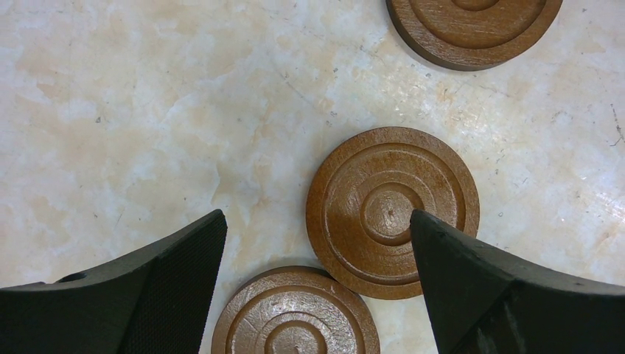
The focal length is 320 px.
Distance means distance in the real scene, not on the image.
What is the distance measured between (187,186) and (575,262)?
265 millimetres

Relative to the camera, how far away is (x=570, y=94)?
0.207m

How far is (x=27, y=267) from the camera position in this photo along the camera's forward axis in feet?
0.700

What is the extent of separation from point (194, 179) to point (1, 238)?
0.137 metres

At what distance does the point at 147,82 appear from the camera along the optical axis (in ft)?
0.683

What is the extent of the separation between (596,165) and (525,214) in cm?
5.7

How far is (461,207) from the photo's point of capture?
0.202 m

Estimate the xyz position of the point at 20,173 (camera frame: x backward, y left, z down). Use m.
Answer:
(-0.211, 0.199, -0.002)

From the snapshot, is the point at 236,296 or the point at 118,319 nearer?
the point at 118,319

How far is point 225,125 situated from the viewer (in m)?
0.209

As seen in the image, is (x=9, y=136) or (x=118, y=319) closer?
(x=118, y=319)

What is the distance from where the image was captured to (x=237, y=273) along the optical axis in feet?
0.699

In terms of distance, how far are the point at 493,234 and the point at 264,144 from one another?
0.537 feet

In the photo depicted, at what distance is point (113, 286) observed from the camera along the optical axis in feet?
0.218

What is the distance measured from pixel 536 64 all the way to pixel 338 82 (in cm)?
13.0

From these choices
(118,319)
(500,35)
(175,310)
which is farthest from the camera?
(500,35)

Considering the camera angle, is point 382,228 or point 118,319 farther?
point 382,228

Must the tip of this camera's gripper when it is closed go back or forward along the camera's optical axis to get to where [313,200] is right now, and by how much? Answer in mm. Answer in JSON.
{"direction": "forward", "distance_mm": 53}

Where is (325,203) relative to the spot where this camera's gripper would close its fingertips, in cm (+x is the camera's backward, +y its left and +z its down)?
(-5.4, -0.5, -0.3)

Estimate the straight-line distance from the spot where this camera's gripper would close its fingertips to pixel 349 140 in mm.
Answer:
70

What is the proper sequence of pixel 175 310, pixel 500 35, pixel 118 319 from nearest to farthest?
pixel 118 319 → pixel 175 310 → pixel 500 35

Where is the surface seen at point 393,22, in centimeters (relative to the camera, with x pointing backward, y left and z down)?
(-20.4, -4.9, -10.0)

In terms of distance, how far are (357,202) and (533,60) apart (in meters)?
0.149

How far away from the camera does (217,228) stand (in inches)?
5.32

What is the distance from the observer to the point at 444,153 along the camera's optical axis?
20.0 cm

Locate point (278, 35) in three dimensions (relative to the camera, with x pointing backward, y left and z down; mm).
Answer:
(-207, 25, -92)

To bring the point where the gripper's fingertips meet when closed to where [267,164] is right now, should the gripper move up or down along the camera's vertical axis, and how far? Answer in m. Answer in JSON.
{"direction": "up", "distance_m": 0.028}
